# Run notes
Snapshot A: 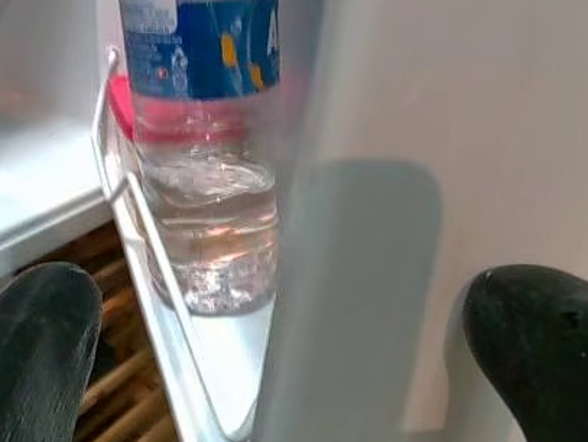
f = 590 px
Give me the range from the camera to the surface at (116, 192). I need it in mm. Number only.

389

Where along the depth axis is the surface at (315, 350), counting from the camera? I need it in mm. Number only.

105

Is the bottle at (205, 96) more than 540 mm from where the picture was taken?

No

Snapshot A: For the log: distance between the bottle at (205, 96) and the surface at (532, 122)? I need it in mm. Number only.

151

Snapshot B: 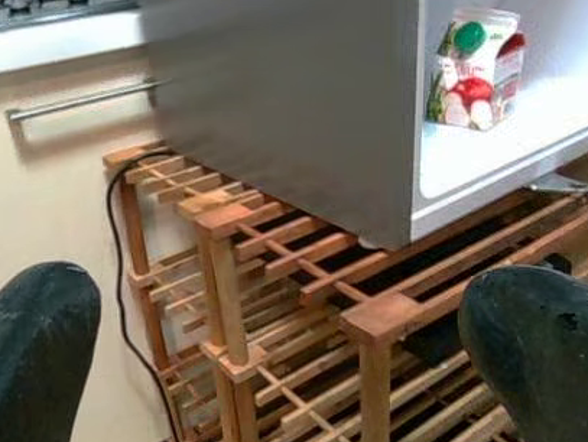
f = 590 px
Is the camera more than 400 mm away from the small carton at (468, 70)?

Yes

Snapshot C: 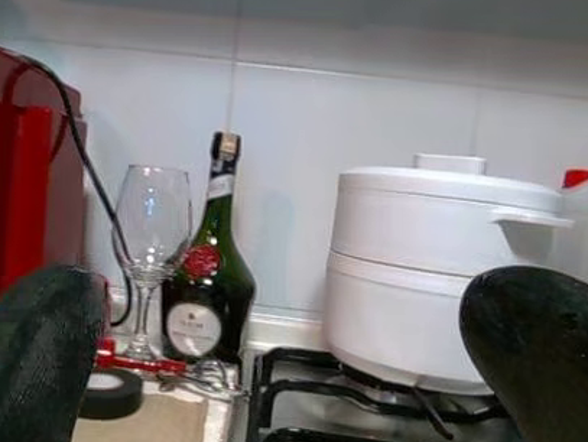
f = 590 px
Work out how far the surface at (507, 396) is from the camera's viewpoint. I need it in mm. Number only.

94

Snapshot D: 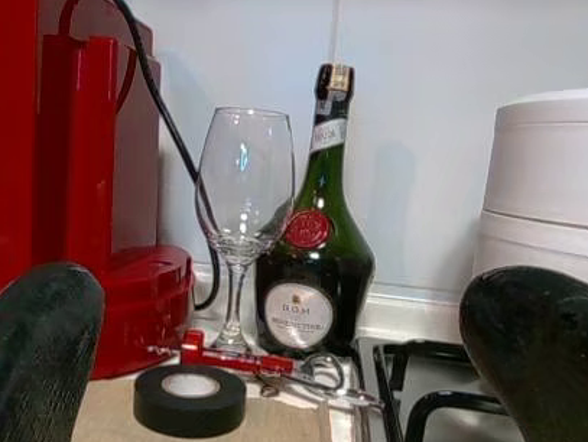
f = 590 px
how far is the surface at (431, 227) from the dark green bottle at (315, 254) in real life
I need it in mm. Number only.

155

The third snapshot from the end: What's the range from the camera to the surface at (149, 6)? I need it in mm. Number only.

625

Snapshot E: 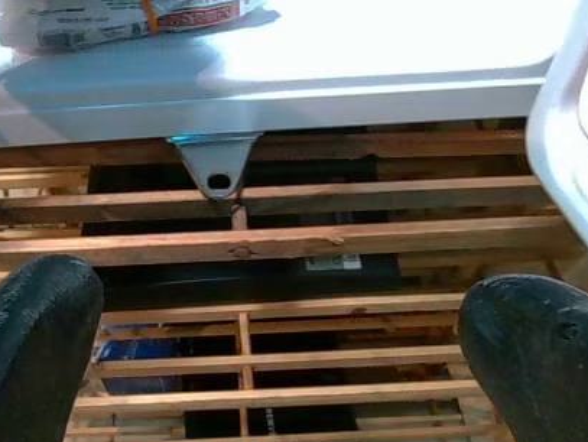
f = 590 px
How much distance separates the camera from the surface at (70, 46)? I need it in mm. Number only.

301

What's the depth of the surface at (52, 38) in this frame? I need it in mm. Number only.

296

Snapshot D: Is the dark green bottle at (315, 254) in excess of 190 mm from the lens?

Yes

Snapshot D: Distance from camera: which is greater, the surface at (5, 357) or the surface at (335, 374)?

surface at (335, 374)

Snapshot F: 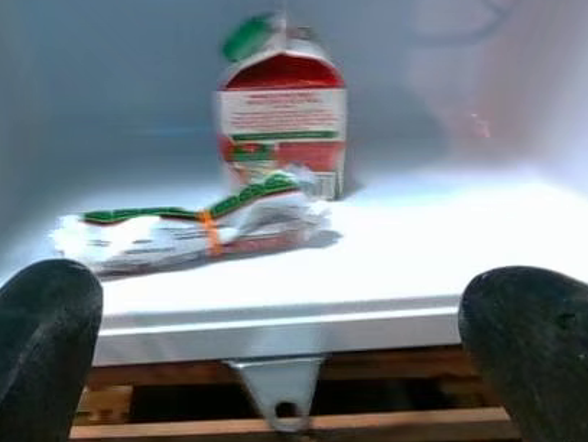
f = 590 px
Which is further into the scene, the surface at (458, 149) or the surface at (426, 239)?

surface at (458, 149)

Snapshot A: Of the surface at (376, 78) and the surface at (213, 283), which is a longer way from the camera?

surface at (213, 283)

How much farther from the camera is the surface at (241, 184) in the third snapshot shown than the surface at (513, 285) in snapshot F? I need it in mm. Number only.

605

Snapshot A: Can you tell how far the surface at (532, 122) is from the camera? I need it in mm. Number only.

99

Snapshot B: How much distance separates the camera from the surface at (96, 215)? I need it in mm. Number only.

800

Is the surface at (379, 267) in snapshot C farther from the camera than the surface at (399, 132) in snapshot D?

No

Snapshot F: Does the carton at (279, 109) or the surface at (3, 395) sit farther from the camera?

carton at (279, 109)

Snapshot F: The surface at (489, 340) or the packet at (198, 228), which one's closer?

surface at (489, 340)

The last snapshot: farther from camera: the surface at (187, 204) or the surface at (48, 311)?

surface at (187, 204)

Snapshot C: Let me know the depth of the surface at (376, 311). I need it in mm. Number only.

480

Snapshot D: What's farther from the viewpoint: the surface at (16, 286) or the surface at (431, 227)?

surface at (431, 227)

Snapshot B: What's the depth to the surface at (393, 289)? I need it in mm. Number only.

516

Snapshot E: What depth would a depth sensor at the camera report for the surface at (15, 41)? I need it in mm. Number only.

292

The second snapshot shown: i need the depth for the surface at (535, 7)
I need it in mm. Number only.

699

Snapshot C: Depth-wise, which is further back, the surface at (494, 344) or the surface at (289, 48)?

surface at (289, 48)

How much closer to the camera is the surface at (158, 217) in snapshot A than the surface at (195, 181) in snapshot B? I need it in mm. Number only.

407

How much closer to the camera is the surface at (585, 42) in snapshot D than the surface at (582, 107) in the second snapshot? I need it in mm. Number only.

135

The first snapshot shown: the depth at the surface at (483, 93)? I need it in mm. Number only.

94

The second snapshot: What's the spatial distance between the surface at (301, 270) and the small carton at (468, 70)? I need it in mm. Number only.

312

